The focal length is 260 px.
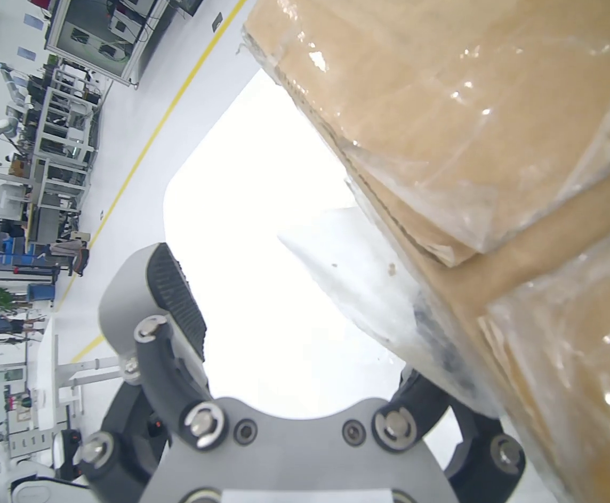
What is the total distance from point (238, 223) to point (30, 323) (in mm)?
6693

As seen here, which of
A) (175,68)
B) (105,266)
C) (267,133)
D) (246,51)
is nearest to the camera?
(267,133)

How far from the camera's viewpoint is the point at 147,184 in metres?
2.11

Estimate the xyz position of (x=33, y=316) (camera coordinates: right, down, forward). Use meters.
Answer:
(-5.330, 1.270, 4.564)

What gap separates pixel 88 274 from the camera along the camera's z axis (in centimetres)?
304.2

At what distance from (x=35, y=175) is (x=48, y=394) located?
12.023 feet

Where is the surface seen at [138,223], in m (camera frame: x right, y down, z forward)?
(-1.434, -0.242, 2.143)

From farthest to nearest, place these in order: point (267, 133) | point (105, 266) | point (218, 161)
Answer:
point (105, 266) → point (218, 161) → point (267, 133)

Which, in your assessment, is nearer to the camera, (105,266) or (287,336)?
(287,336)

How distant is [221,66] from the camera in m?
1.58

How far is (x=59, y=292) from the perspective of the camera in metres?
4.14

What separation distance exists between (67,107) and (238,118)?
4853mm

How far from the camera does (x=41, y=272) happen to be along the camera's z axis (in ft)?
13.48

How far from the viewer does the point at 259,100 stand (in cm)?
35.1

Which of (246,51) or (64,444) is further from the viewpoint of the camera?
(64,444)

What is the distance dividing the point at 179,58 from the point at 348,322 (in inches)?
104.51

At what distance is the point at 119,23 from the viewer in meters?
2.10

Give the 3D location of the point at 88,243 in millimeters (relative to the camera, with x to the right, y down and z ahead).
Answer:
(-2832, -109, 3184)

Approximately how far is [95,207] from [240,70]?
2901 mm

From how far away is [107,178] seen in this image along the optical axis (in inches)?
114.43

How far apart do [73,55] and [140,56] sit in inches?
23.73

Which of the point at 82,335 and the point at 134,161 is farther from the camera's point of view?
the point at 82,335

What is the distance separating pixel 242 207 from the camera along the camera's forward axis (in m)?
0.35
